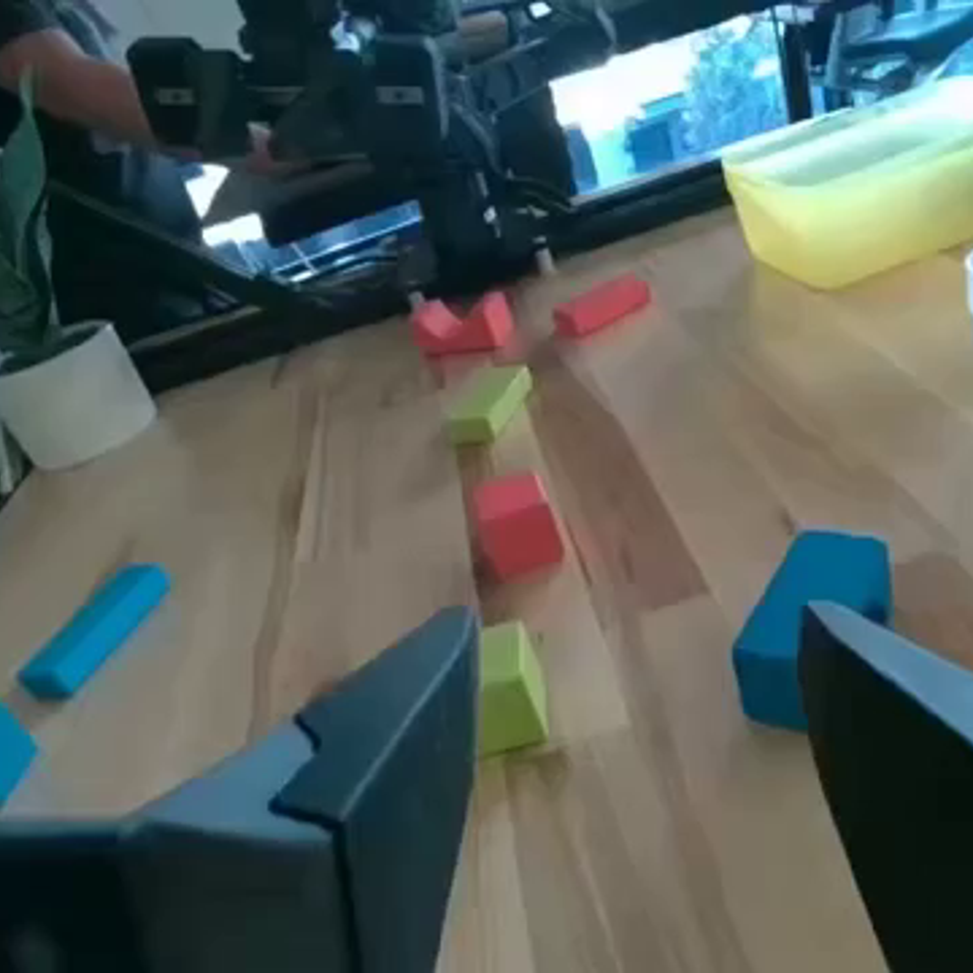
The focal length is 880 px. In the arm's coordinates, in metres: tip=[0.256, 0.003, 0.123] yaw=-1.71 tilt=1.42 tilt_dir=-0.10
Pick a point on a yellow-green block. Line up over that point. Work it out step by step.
Yellow-green block: pixel (506, 685)
Spot straight below the gripper: below the picture
Offset right in the picture ~ -0.060 m
Offset up in the picture ~ 0.126 m
Picture right, in the arm's axes = (cos(yaw), sin(yaw)) = (cos(-1.71), sin(-1.71)) = (-0.139, -0.990)
Picture up, in the arm's axes = (-sin(yaw), cos(yaw)) = (0.990, -0.139)
Move = offset right * picture right + offset up * picture up = -0.060 * (-0.139, -0.990) + 0.126 * (0.990, -0.139) = (0.133, 0.042) m
Target = tip + move = (0.256, 0.003) + (0.133, 0.042) = (0.389, 0.045) m
Length of the move = sqrt(0.133**2 + 0.042**2) = 0.139 m
Lined up before moving (within 0.02 m)? 0.139 >= 0.02, so no
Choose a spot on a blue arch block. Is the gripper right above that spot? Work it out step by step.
Blue arch block: pixel (806, 577)
Spot straight below the gripper: below the picture
Offset right in the picture ~ 0.041 m
Offset up in the picture ~ 0.143 m
Picture right, in the arm's axes = (cos(yaw), sin(yaw)) = (cos(-1.71), sin(-1.71)) = (-0.139, -0.990)
Picture up, in the arm's axes = (-sin(yaw), cos(yaw)) = (0.990, -0.139)
Move = offset right * picture right + offset up * picture up = 0.041 * (-0.139, -0.990) + 0.143 * (0.990, -0.139) = (0.136, -0.060) m
Target = tip + move = (0.256, 0.003) + (0.136, -0.060) = (0.392, -0.057) m
Length of the move = sqrt(0.136**2 + (-0.060)**2) = 0.149 m
Lined up (within 0.02 m)? 0.149 >= 0.02, so no
